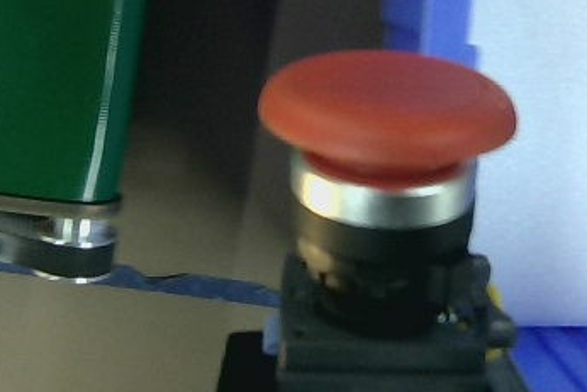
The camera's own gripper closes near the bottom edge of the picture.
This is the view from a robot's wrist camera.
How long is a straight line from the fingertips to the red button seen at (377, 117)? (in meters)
0.067 meters
